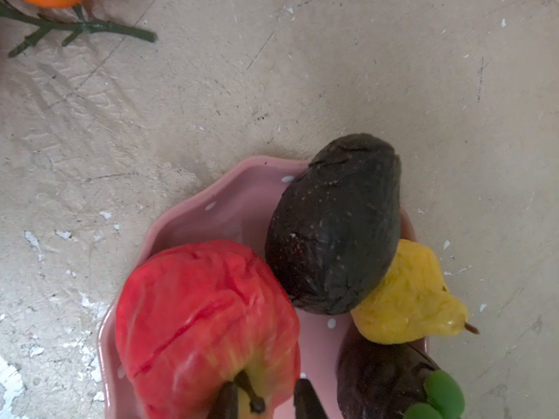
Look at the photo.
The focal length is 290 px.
Question: Answer right or left: where is the red apple @ (199, 324) relative to the dark avocado @ (339, 224) in the photo?
Answer: left

Question: The pink dotted fruit bowl @ (235, 207) is where the yellow fruit @ (407, 297) has to end up. Which way does it move, left or right?
Answer: left

Question: If someone dragged the yellow fruit @ (407, 297) to the red apple @ (199, 324), would that drag bring the object closer to the camera or farther from it?
Answer: closer

